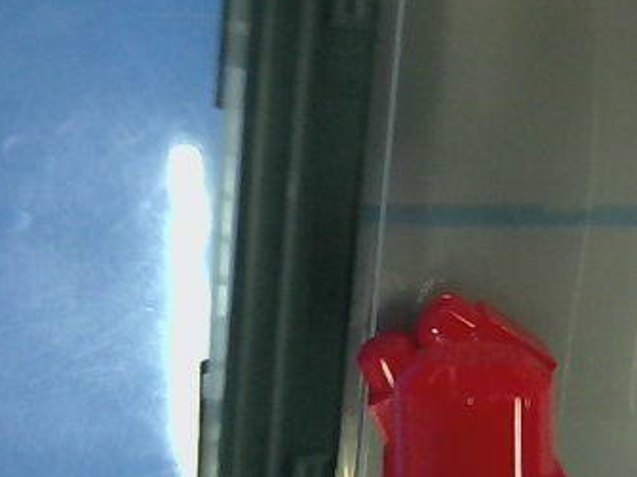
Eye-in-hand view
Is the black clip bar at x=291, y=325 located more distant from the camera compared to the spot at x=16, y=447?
Nope
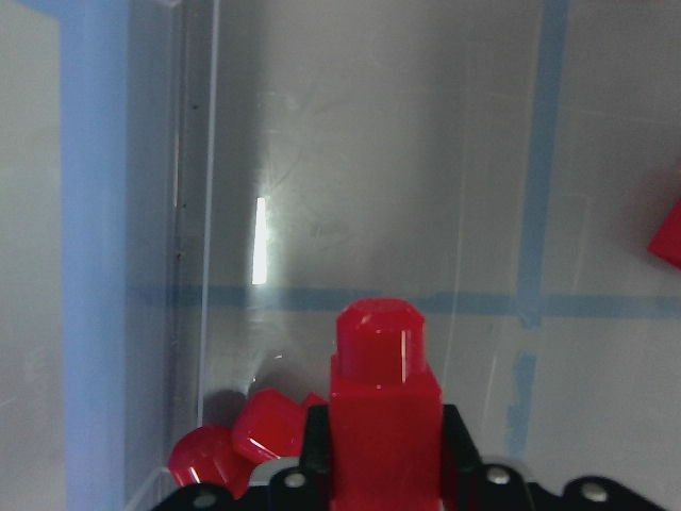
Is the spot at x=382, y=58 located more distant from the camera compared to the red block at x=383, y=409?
Yep
